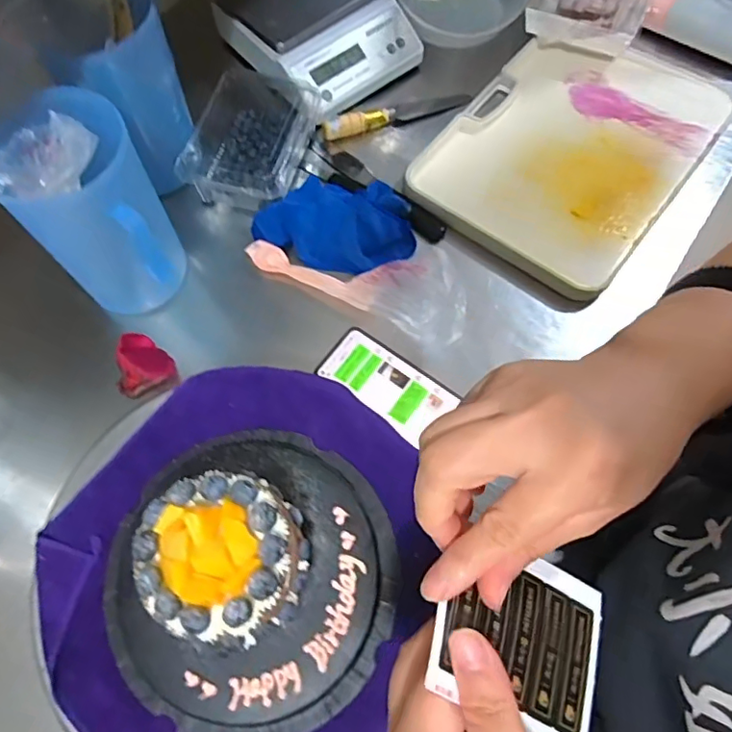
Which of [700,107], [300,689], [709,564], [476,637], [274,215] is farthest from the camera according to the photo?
[700,107]

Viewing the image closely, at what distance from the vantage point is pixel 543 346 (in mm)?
603

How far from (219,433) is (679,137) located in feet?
2.173

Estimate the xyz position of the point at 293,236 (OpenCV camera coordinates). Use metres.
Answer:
(-0.085, -0.153, 0.636)

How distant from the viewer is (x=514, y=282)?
63.5cm

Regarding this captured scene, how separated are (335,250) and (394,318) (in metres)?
0.116

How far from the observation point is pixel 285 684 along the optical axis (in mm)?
341

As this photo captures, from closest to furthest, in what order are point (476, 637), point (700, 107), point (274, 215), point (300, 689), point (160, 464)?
point (476, 637), point (300, 689), point (160, 464), point (274, 215), point (700, 107)

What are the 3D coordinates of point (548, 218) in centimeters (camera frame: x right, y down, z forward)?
(21.2, -17.2, 64.7)

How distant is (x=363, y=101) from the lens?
0.731m

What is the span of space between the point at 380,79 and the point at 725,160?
45.5cm

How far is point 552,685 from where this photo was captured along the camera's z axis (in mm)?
228

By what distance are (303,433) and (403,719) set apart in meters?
0.238

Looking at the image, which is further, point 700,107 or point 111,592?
point 700,107

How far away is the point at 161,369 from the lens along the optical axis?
563mm

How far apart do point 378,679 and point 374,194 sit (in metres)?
0.475

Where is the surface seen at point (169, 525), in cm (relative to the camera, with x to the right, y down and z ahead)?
(-11.1, 9.0, 30.3)

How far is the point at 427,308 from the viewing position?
58.7cm

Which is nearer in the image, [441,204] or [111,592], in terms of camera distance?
[111,592]

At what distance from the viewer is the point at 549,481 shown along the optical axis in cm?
20.3

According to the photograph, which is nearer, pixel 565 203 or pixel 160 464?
pixel 160 464

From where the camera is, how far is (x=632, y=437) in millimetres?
206

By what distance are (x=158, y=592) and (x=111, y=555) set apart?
0.382 feet
